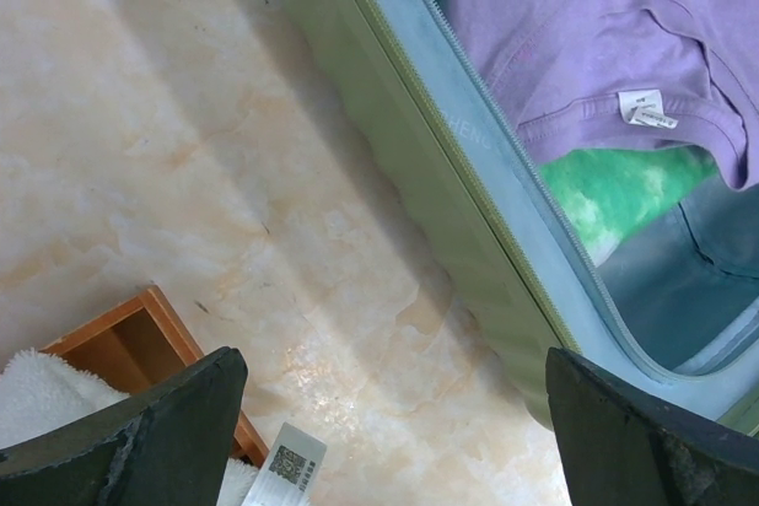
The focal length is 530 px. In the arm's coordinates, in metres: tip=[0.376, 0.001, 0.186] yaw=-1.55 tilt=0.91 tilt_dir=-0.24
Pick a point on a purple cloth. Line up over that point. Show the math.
Purple cloth: pixel (559, 52)
Where the gripper would land: (301, 326)
Offset right in the image ≈ 0.123 m
Offset up in the image ≈ 0.146 m
Image right, in the arm's axes = (cos(yaw), sin(yaw)) = (cos(-1.55), sin(-1.55)) = (0.021, -1.000)
Image up, in the arm's axes = (-sin(yaw), cos(yaw)) = (1.000, 0.021)
Move = offset right × image right + offset up × image up = 0.123 × (0.021, -1.000) + 0.146 × (1.000, 0.021) = (0.149, -0.120) m
Target = tip + move = (0.376, 0.001) + (0.149, -0.120) = (0.525, -0.119) m
Distance to move = √(0.149² + (-0.120)²) = 0.191 m
Already lined up (within 0.02 m)? 0.191 ≥ 0.02, so no
